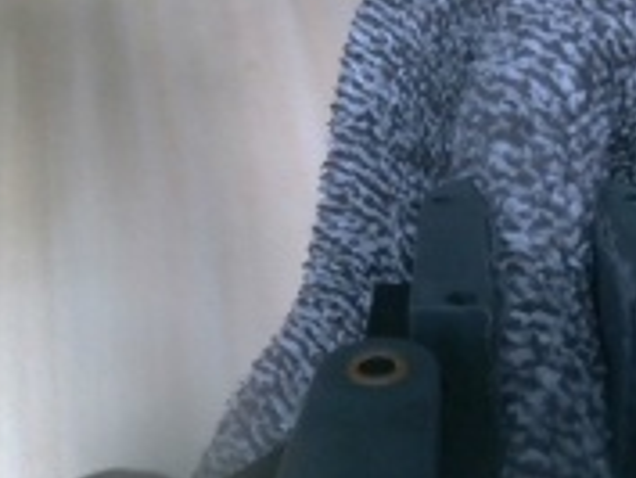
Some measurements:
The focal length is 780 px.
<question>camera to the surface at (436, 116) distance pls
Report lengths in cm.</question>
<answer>It's 9.6 cm away.</answer>
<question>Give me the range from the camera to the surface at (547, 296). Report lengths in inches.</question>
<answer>The surface at (547, 296) sits about 3.0 in away.</answer>
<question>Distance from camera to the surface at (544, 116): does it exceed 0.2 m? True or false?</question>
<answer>false</answer>
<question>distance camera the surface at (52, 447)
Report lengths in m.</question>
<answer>About 0.209 m.</answer>
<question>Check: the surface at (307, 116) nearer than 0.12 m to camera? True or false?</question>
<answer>false</answer>
